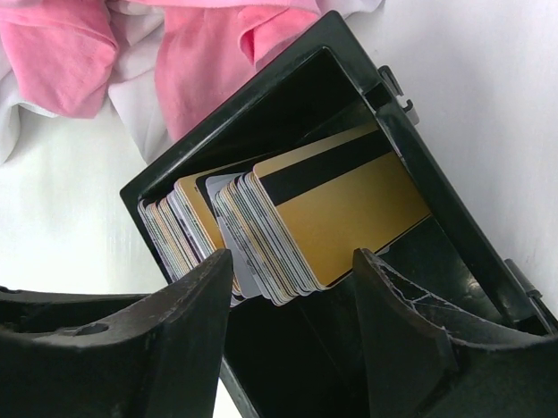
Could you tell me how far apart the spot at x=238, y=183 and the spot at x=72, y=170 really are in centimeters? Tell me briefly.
Measured in 3D, the distance from the spot at x=238, y=183 to the spot at x=72, y=170 is 20.9 centimetres.
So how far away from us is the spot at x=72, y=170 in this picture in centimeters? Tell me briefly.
Looking through the camera, the spot at x=72, y=170 is about 29.5 centimetres away.
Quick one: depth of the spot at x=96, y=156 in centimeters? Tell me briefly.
The spot at x=96, y=156 appears at a camera distance of 28.5 centimetres.
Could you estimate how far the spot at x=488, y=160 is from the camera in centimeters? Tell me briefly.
From the lens, the spot at x=488, y=160 is about 18.8 centimetres away.
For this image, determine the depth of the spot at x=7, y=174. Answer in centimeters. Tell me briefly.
The spot at x=7, y=174 sits 32.4 centimetres from the camera.
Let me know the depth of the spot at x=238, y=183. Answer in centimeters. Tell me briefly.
The range from the camera to the spot at x=238, y=183 is 14.1 centimetres.
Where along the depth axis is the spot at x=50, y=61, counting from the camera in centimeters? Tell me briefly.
The depth of the spot at x=50, y=61 is 23.5 centimetres.
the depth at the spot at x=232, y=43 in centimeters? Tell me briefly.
Measured from the camera, the spot at x=232, y=43 is 20.9 centimetres away.
